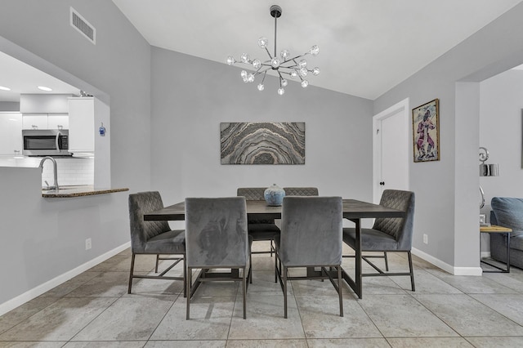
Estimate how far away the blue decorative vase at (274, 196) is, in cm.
242.2
